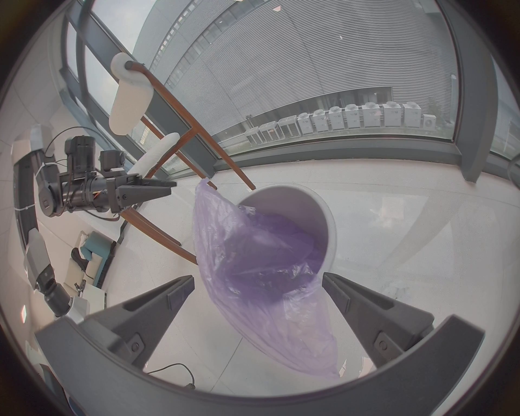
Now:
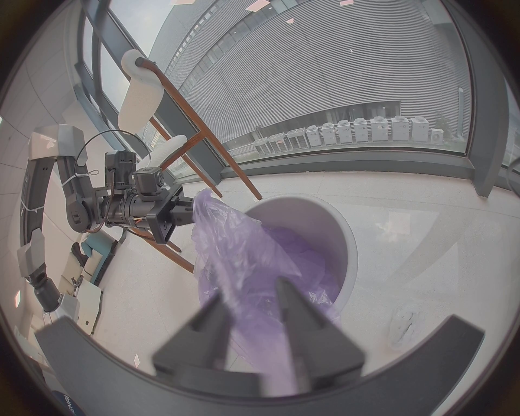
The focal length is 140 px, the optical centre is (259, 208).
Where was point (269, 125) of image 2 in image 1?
[259, 115]
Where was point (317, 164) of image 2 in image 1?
[309, 152]
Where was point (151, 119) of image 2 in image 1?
[142, 118]
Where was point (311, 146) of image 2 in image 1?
[303, 133]
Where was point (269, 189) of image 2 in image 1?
[262, 179]
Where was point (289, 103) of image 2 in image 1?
[279, 92]
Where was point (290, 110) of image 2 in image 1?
[280, 99]
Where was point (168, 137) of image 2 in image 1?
[161, 136]
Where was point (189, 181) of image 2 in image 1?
[183, 176]
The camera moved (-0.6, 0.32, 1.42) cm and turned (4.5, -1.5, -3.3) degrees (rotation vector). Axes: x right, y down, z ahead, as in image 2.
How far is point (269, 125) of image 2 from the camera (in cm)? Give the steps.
Same point in image 1: (259, 115)
Lens distortion: too large to triangulate
Depth by eye: about 63.7 cm
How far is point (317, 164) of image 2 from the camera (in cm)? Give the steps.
Same point in image 1: (309, 152)
Lens distortion: small
Without the rotation = (309, 152) rotated by (-4.5, 1.5, 3.3) degrees = (315, 167)
Disparity in y = 167 - 164 = 3 px, too small to triangulate
Depth by eye: about 56.3 cm
